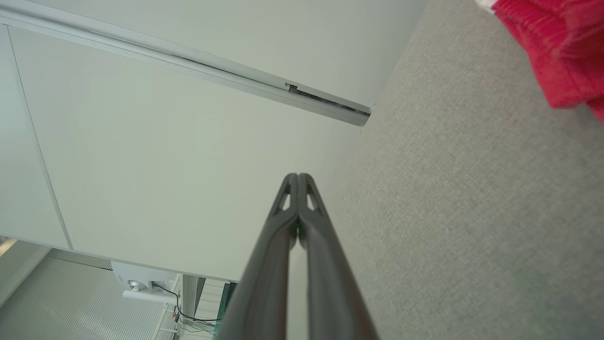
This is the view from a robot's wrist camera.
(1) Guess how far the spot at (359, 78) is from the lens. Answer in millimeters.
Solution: 628 millimeters
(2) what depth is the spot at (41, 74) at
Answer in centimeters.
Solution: 64.4 centimeters
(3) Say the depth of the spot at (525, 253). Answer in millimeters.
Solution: 124 millimeters
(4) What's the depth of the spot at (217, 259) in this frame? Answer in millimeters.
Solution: 1077 millimeters
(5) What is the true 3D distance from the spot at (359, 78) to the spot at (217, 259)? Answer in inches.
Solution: 38.6 inches
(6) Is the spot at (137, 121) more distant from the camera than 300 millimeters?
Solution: yes
